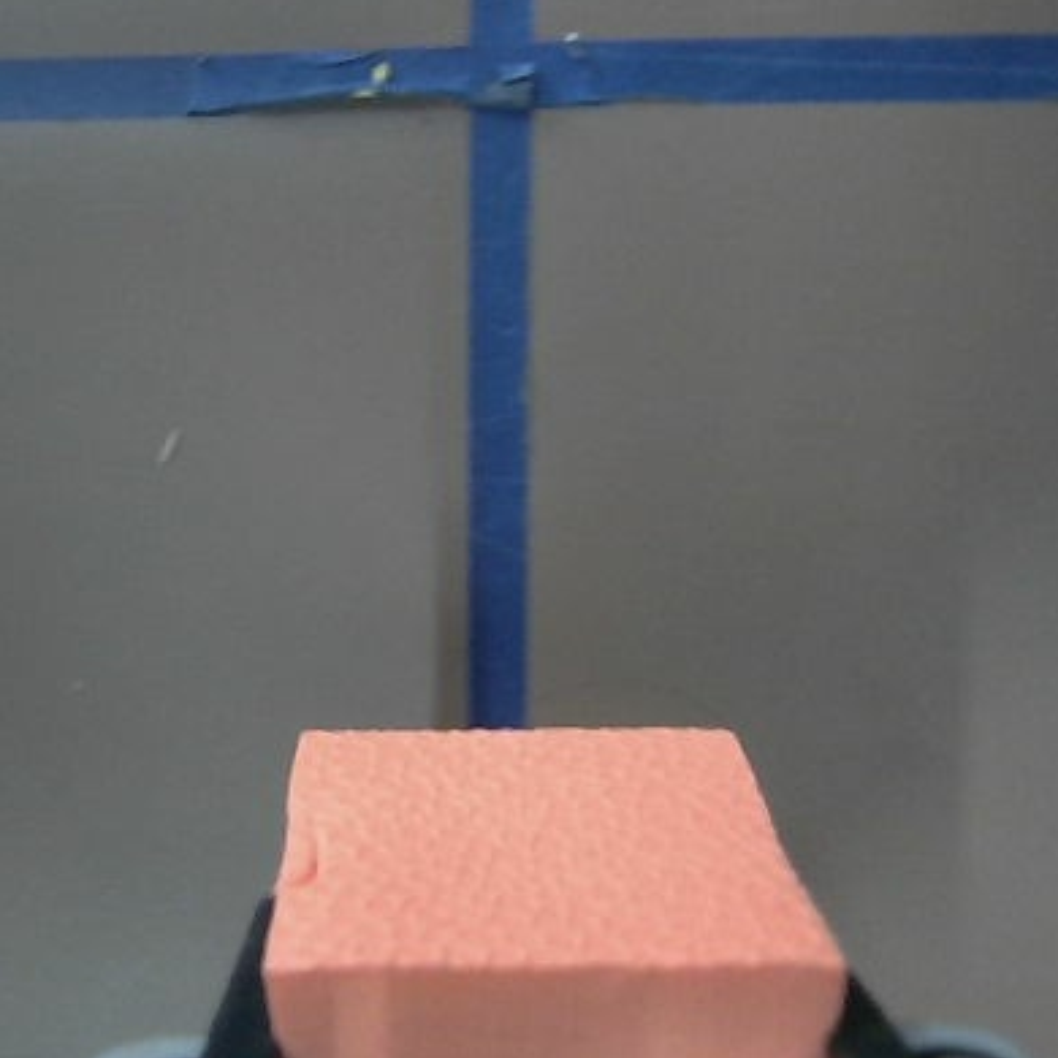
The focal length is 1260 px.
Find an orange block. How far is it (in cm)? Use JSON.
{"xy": [549, 939], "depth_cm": 12.6}
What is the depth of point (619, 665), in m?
0.207
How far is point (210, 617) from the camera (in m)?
0.212
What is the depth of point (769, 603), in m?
0.203
